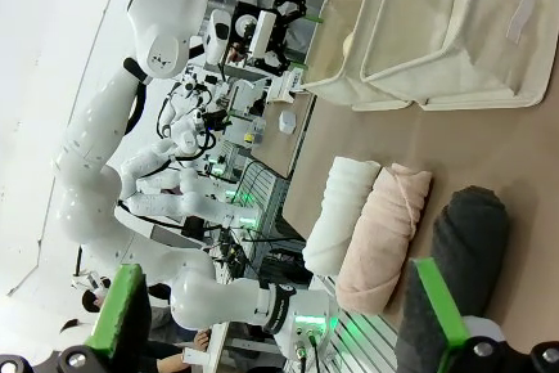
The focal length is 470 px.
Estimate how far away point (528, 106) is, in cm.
48.3
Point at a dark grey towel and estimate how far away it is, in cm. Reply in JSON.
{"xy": [472, 227], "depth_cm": 43.4}
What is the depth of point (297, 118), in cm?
211.8
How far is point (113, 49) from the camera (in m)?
5.016
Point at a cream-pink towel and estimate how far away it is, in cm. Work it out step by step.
Position in the image: (386, 224)
Endpoints: (356, 312), (407, 167)
Apparent size = sqrt((407 - 356)**2 + (312 - 167)**2) = 154 px
True size ~ 21.4 cm
Depth = focal length * true size / apparent size = 470 * 21.4 / 154 = 65.3 cm
